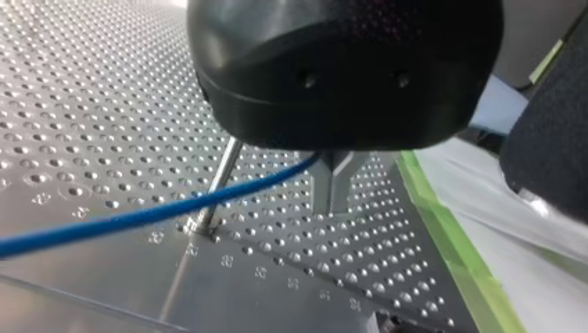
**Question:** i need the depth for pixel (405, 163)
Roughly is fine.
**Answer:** ~54 cm

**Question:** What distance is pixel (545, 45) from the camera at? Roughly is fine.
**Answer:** ~118 cm

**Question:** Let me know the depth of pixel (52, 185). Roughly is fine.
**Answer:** ~23 cm

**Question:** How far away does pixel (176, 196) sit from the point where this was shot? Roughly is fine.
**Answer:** ~27 cm

